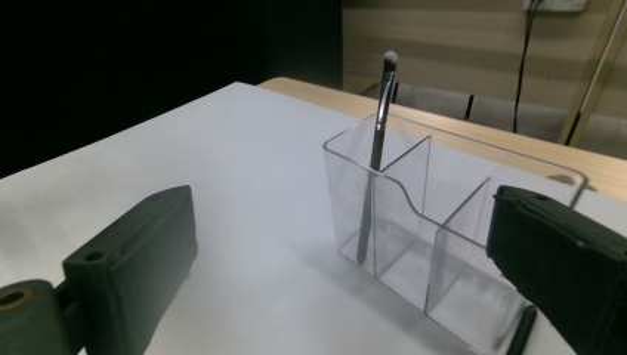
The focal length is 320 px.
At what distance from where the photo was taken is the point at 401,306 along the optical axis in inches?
8.52

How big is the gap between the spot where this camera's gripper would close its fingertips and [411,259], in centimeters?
10.1

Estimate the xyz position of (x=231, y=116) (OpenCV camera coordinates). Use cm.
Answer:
(-12.6, -9.4, 49.8)

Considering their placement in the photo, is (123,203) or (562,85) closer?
(123,203)

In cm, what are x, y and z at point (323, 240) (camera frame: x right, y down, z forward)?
(0.9, 5.4, 27.3)

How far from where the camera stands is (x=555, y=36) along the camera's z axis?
1.083 metres

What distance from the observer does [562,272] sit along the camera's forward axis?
68mm

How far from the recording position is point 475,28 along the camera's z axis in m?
1.221

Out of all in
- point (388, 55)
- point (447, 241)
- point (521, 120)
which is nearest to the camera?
point (447, 241)

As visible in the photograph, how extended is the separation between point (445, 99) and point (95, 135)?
172.5 centimetres

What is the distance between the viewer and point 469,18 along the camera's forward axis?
1216mm

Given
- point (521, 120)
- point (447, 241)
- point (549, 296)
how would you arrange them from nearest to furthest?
point (549, 296)
point (447, 241)
point (521, 120)

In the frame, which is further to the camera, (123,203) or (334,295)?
(123,203)

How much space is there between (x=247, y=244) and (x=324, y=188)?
0.097 m

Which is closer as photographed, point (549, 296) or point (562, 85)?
point (549, 296)

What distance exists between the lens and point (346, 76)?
1.878 metres

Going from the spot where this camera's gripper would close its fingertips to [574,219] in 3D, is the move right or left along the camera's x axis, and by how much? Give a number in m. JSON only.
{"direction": "right", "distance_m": 0.049}

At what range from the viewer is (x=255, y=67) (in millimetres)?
1028

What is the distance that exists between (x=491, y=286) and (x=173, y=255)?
144 mm

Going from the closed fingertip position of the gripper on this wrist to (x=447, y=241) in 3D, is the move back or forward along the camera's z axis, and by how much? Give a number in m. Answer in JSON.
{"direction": "forward", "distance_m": 0.048}

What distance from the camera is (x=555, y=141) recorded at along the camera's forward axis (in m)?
1.395

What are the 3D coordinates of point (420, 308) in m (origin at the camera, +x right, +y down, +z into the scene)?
(0.070, 0.086, 0.209)

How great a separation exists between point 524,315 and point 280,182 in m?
0.237

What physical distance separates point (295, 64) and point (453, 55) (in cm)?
67.3

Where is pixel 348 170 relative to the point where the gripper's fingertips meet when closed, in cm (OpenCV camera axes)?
(1.2, -1.0, 8.2)

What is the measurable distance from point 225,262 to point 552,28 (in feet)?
4.353

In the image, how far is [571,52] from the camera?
42.47 inches
